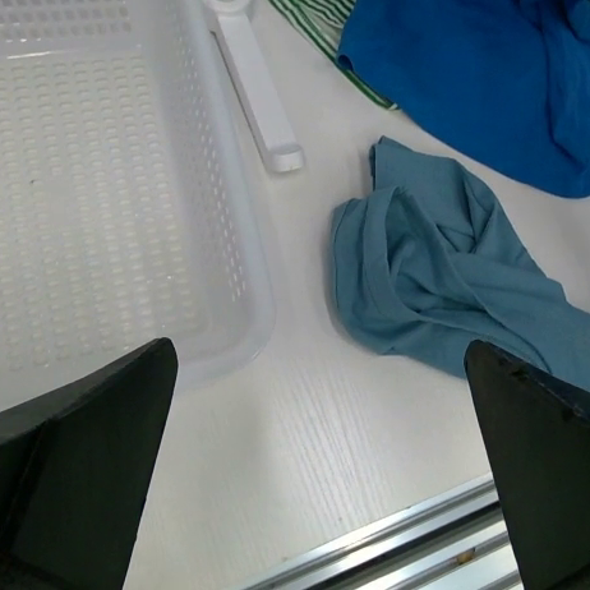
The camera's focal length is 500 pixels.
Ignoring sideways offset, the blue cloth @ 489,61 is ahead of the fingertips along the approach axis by 0.404 m.
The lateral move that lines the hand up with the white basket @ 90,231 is 0.190 m left.
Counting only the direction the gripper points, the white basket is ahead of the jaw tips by 0.206 m.
